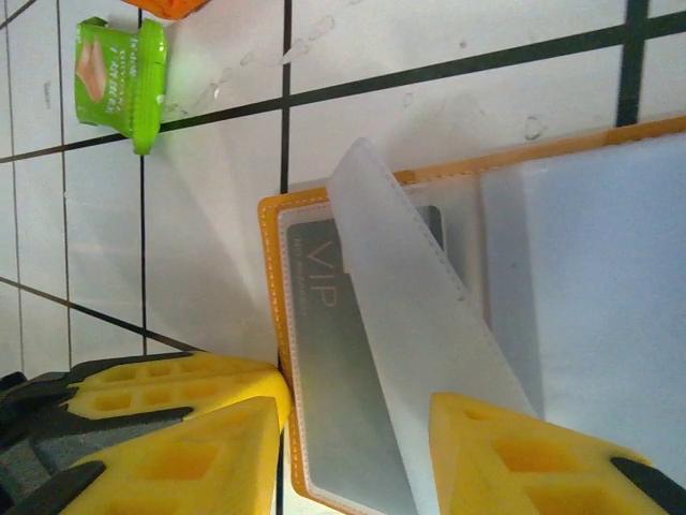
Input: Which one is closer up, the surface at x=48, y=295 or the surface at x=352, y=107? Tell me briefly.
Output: The surface at x=352, y=107, I think.
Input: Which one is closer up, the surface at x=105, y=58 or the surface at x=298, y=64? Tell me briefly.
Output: The surface at x=298, y=64, I think.
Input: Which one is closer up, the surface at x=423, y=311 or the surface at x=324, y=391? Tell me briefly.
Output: The surface at x=423, y=311, I think.
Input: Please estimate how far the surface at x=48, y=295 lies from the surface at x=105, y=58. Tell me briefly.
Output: The distance is about 0.186 m.
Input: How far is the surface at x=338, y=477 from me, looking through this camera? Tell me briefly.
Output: The surface at x=338, y=477 sits about 0.129 m away.
